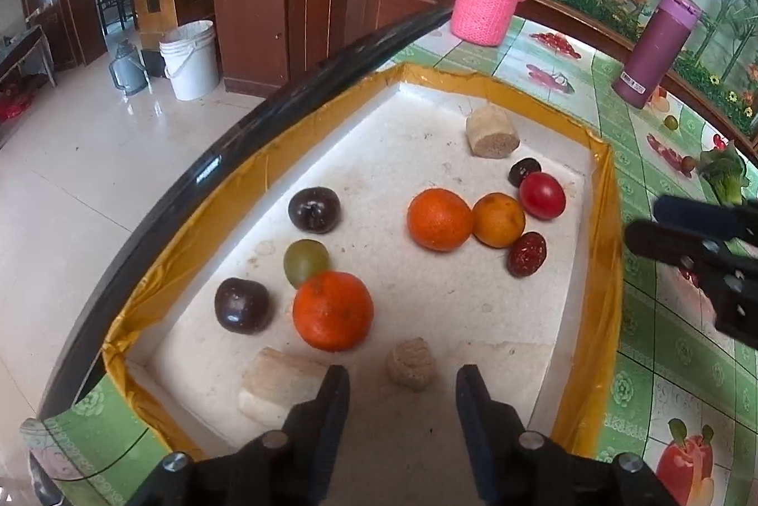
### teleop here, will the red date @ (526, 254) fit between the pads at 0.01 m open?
no

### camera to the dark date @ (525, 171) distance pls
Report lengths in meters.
0.219

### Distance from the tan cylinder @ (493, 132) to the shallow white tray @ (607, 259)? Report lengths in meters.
0.115

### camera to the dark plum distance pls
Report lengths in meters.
0.139

